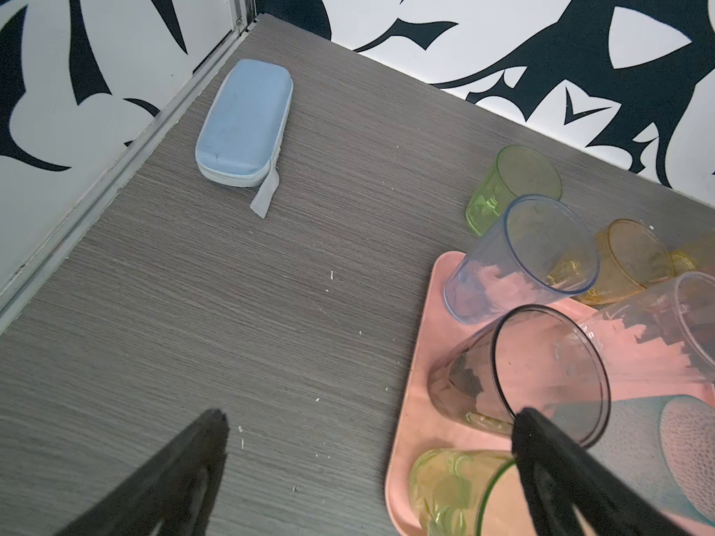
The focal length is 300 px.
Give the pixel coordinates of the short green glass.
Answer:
[514, 186]

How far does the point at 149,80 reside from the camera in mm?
404

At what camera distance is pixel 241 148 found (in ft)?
1.097

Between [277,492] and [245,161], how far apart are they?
299 millimetres

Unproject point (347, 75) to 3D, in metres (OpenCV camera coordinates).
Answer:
(-0.015, -0.290, 0.471)

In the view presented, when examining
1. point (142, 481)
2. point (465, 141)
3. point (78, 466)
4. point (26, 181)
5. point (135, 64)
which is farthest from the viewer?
point (465, 141)

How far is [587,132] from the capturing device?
1.722ft

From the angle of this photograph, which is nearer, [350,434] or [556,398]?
[556,398]

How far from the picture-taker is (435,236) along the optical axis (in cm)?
38.6

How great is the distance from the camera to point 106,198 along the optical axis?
0.331m

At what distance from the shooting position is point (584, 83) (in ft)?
1.525

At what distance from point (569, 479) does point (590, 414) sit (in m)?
0.166

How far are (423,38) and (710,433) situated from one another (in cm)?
56.4

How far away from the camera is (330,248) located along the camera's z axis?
1.154 ft

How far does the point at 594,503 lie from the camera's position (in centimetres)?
6.3

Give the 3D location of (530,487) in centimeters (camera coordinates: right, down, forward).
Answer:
(4.9, 5.8, 8.6)

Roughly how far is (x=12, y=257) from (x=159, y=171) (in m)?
0.162
